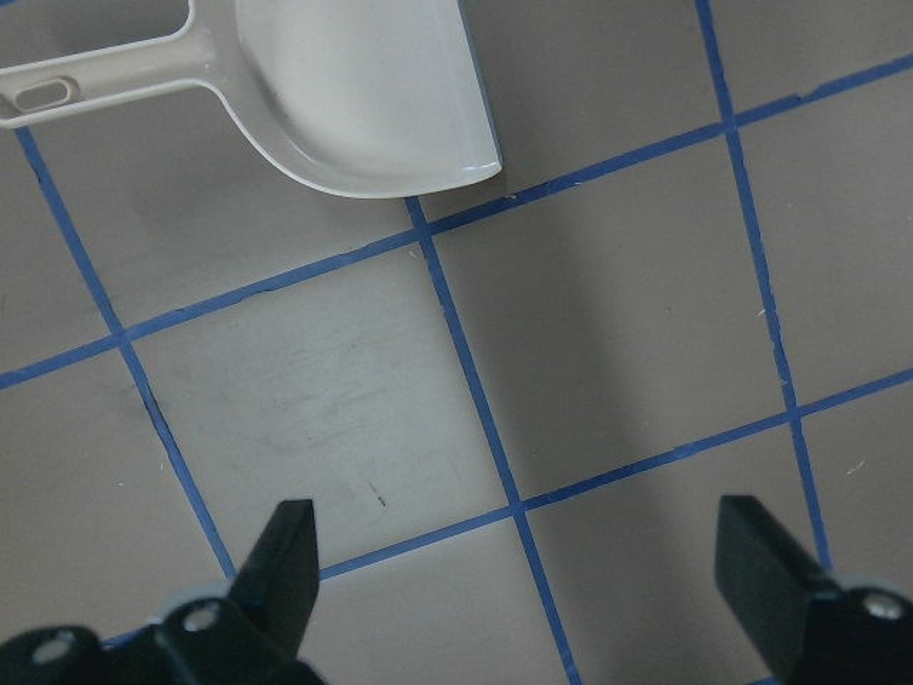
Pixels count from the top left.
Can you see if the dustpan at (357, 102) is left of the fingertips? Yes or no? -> Yes
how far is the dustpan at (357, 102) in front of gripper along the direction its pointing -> 345 mm
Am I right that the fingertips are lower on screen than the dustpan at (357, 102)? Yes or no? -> Yes
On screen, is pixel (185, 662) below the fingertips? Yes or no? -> Yes
